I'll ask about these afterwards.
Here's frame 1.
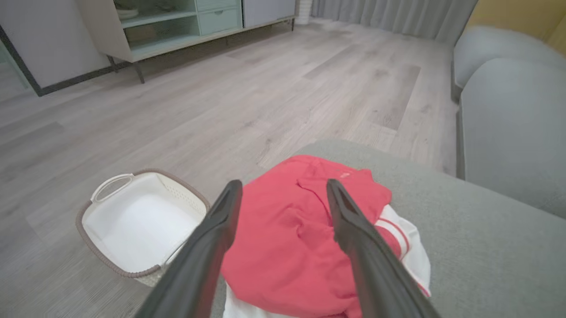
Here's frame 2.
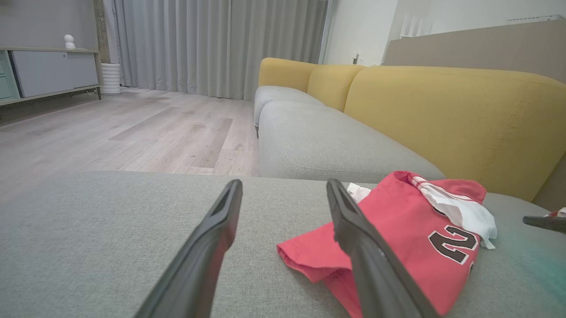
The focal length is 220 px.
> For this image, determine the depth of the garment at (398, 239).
~22.4 cm
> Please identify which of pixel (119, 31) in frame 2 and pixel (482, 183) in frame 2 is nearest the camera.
pixel (482, 183) in frame 2
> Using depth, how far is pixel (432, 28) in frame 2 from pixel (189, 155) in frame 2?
~177.7 cm
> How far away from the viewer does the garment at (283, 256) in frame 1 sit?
~20.7 cm
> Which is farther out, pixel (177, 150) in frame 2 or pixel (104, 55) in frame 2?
pixel (104, 55) in frame 2
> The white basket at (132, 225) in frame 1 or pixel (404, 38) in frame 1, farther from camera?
pixel (404, 38) in frame 1
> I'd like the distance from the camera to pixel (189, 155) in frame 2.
~129.7 cm
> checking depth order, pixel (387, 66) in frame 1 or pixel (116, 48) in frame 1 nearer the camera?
pixel (116, 48) in frame 1
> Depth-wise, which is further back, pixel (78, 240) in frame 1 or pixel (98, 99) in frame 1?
pixel (98, 99) in frame 1
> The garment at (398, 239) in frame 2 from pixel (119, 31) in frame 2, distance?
~401.1 cm
